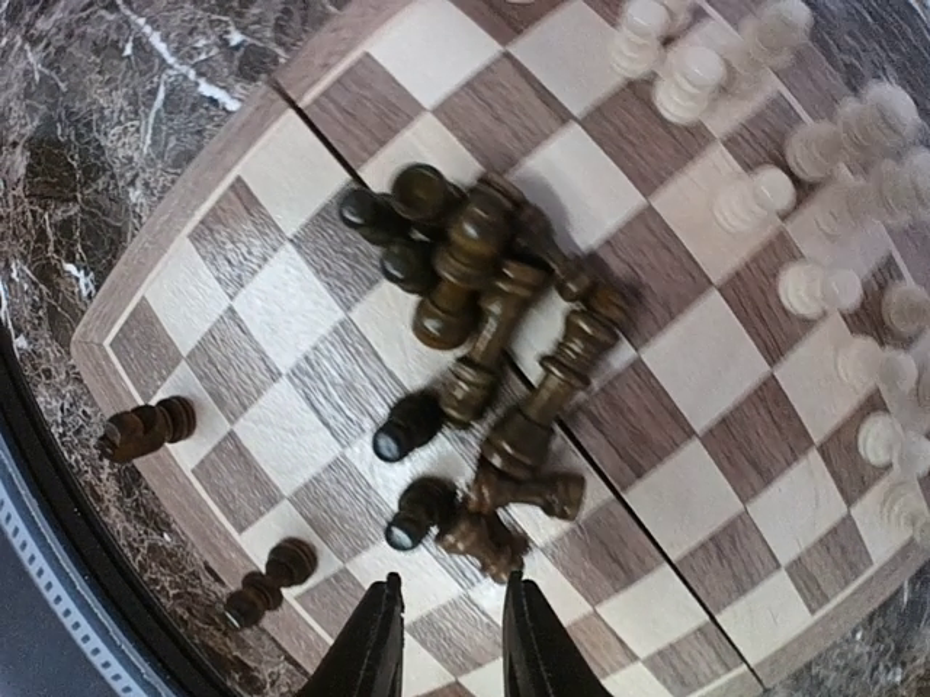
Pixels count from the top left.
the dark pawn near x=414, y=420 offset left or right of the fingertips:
left: 10 mm
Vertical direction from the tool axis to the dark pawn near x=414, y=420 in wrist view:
up
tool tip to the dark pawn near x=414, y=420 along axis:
49 mm
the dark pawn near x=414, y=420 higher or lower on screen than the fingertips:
higher
